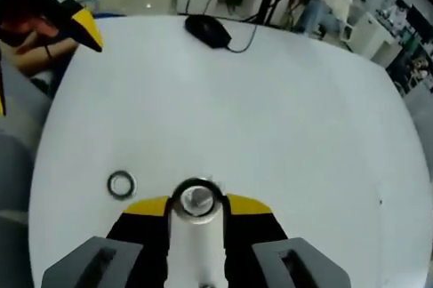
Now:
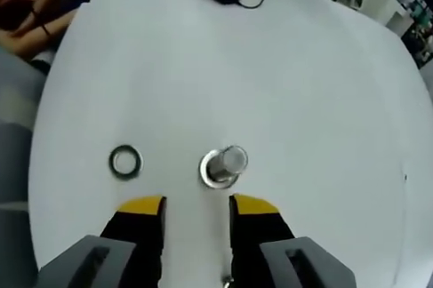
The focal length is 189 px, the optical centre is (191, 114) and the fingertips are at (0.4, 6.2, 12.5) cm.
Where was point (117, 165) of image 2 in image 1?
[113, 187]
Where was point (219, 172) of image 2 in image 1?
[199, 198]
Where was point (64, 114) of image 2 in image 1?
[67, 138]
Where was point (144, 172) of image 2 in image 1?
[137, 194]
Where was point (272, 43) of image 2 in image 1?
[254, 86]
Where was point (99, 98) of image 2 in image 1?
[99, 128]
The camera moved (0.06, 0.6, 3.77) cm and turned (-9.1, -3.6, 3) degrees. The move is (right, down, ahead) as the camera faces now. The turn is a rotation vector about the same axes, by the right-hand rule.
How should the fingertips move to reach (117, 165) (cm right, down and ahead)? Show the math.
Same point in image 1: (113, 187)
Lens distortion: too large to triangulate
Estimated depth: about 17.3 cm
Right of the camera: about -7.4 cm
Down from the camera: about 5.1 cm
Offset = (right, down, depth) - fingertips = (-7.4, 5.1, 17.3) - (0.4, 6.2, 12.5) = (-7.8, -1.1, 4.8) cm
Between the fingers? no
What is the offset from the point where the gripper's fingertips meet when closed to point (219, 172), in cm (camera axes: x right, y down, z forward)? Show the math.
Same point in image 1: (199, 198)
Lens distortion: too large to triangulate
Estimated depth: about 13.3 cm
Right of the camera: about 2.1 cm
Down from the camera: about 4.2 cm
Offset = (right, down, depth) - fingertips = (2.1, 4.2, 13.3) - (0.4, 6.2, 12.5) = (1.7, -2.0, 0.8) cm
Between the fingers? no
